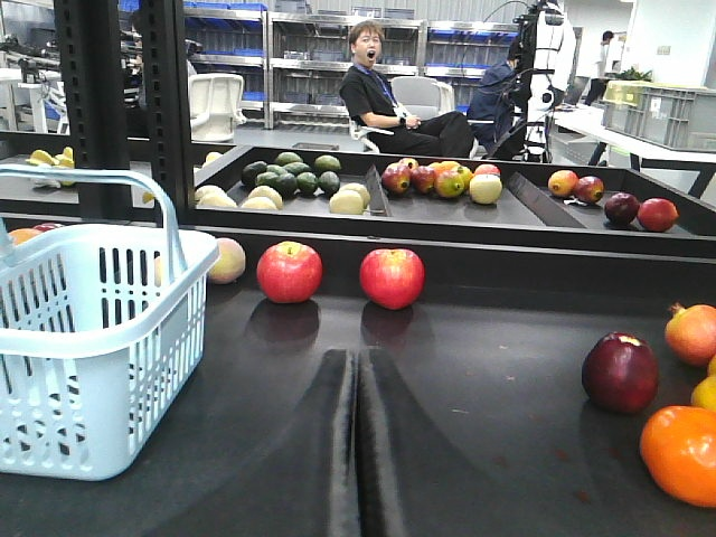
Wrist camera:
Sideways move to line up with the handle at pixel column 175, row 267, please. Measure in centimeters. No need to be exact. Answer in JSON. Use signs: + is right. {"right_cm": -17}
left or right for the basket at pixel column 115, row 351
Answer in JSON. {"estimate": "left"}
